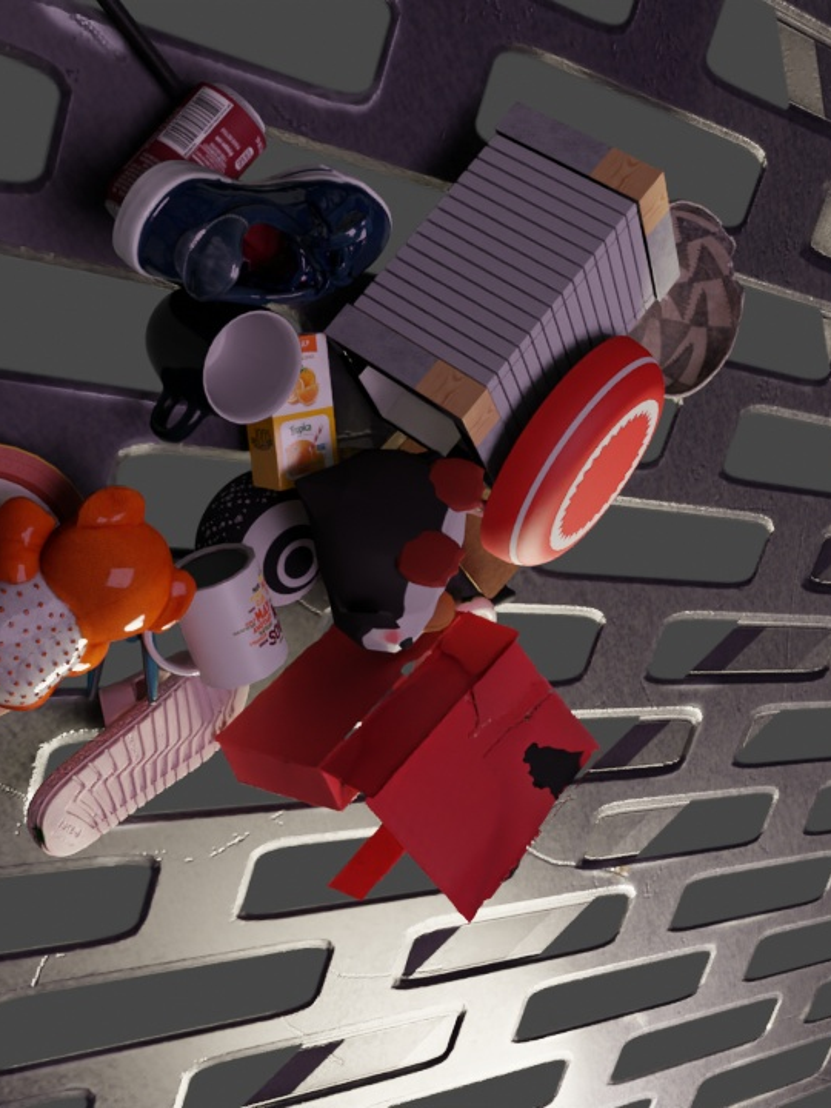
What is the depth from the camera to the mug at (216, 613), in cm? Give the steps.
Edges: (224, 543), (225, 690)
Physical size across the view: about 11.5 cm
Apparent size = sqrt((225 - 224)^2 + (690 - 543)^2) = 147 px
Focal length: about 1410 px
Distance = focal length * physical size / apparent size = 1410 * 11.5 / 147 = 110.3 cm
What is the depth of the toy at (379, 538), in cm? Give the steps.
Edges: (389, 450), (389, 653)
Physical size across the view: about 16.3 cm
Apparent size = 653 - 450 = 203 px
Distance = focal length * physical size / apparent size = 1410 * 16.3 / 203 = 113.2 cm
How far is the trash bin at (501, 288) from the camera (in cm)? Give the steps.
Edges: (631, 155), (398, 427)
Physical size across the view: about 28.9 cm
Apparent size = sqrt((631 - 398)^2 + (427 - 155)^2) = 358 px
Distance = focal length * physical size / apparent size = 1410 * 28.9 / 358 = 113.8 cm
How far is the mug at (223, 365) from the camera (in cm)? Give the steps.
Edges: (147, 356), (301, 357)
Physical size across the view: about 11.3 cm
Apparent size = sqrt((301 - 147)^2 + (357 - 356)^2) = 154 px
Distance = focal length * physical size / apparent size = 1410 * 11.3 / 154 = 103.5 cm
